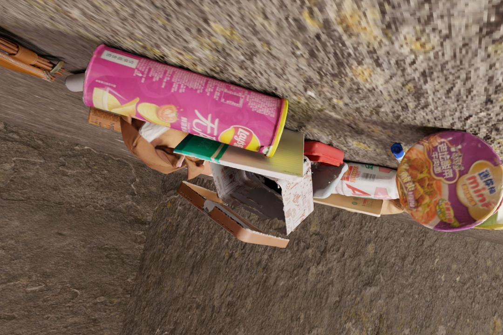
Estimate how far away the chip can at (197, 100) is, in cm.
48.2
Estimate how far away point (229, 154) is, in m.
0.566
